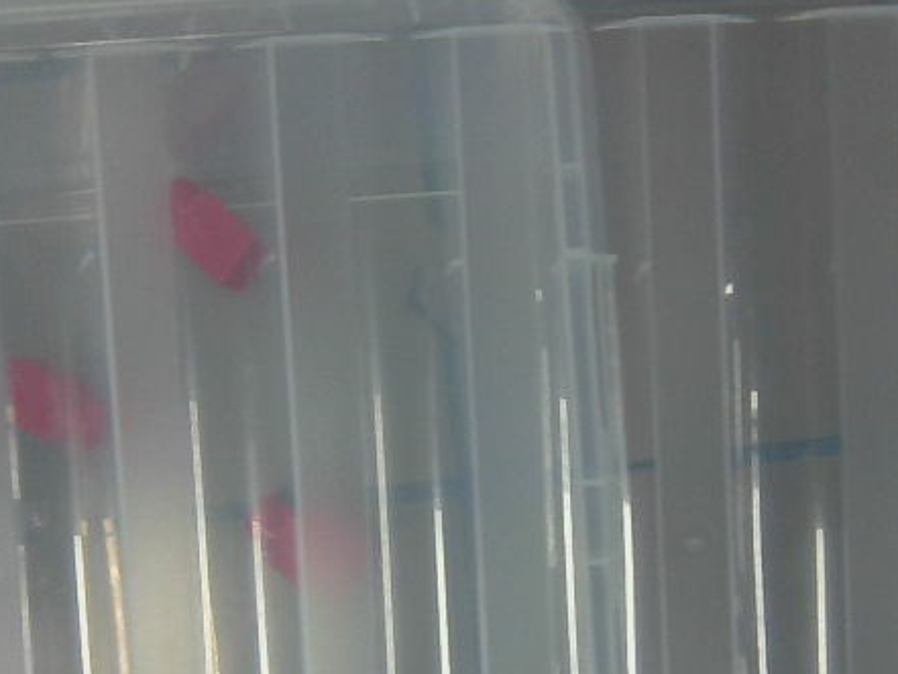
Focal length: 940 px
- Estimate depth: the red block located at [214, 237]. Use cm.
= 31.1
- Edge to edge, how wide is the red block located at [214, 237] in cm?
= 2.1
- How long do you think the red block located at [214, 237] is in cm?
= 3.6
